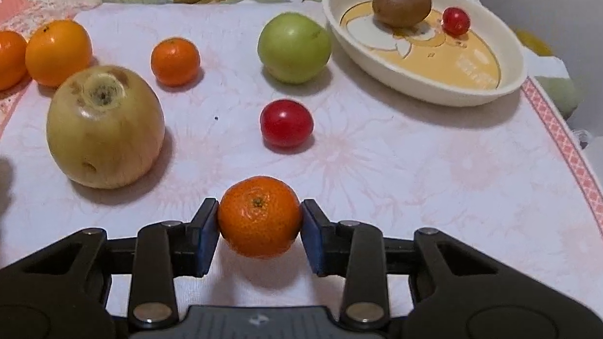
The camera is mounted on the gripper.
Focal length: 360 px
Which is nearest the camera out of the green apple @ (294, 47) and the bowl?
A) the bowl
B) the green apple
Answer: B
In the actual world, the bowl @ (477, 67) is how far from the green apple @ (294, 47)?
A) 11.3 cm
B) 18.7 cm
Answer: B
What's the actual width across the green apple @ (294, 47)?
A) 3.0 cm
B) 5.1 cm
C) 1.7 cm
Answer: B
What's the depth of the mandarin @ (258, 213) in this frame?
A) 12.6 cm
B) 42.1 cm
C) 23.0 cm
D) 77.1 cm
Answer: A
